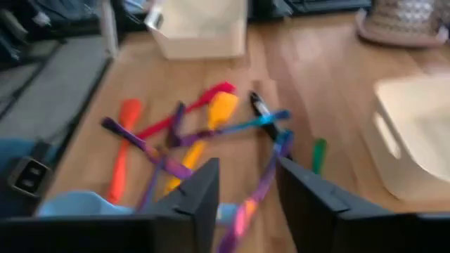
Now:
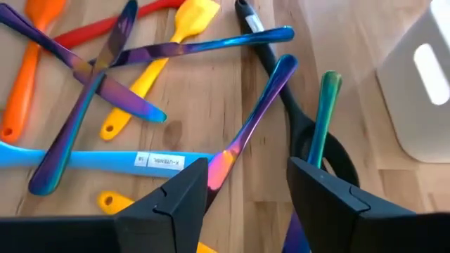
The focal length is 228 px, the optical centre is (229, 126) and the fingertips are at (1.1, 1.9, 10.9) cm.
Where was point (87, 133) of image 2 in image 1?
[156, 194]
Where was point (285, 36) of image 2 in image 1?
[284, 117]
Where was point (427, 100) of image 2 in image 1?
[392, 156]
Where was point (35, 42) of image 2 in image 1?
[125, 138]
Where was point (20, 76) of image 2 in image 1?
[117, 162]
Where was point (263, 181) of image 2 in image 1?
[276, 223]
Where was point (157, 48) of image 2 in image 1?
[198, 134]
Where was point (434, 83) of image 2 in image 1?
[392, 144]
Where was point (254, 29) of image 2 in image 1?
[262, 113]
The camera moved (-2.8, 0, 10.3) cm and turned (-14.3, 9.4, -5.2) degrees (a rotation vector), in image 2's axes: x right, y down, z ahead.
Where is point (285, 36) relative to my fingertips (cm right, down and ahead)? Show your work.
Match in image 1: (284, 117)
Lens distortion: small
Without the rotation = (284, 117) rotated by (14.3, -9.4, 5.2) degrees = (250, 63)
Disparity in x = 250 - 285 = -35 px
Pixels from centre = 250 - 229 = 21 px
Depth = (focal length * move right - pixels from centre * move ahead) / disparity = (228 * (-2.8) - 21 * 10.3) / (-35) = (-638.4 - 216.3) / (-35) = -854.7 / (-35) = 24.4 cm
Right of the camera = (x - centre x) * depth / focal length = (285 - 229) * 24.4 / 228 = 6.0 cm
Down from the camera = (y - centre y) * depth / focal length = (36 - 126) * 24.4 / 228 = -9.6 cm
From the fingertips = (right, down, depth) - fingertips = (6.0, -9.6, 24.4) - (1.1, 1.9, 10.9) = (4.9, -11.5, 13.5) cm
If I closed now, would that point be between the fingertips? no
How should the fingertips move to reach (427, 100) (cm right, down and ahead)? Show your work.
Match in image 1: (392, 156)
Lens distortion: small
Without the rotation = (392, 156) rotated by (14.3, -9.4, 5.2) degrees = (339, 110)
Disparity in x = 339 - 427 = -88 px
Pixels from centre = 339 - 229 = 110 px
Depth = (focal length * move right - pixels from centre * move ahead) / disparity = (228 * (-2.8) - 110 * 10.3) / (-88) = (-638.4 - 1133) / (-88) = -1771.4 / (-88) = 20.1 cm
Right of the camera ≈ 17.8 cm
Down from the camera ≈ -2.3 cm
From the fingertips = (right, down, depth) - fingertips = (17.8, -2.3, 20.1) - (1.1, 1.9, 10.9) = (16.7, -4.2, 9.2) cm
If I closed now, would that point be between the fingertips? no
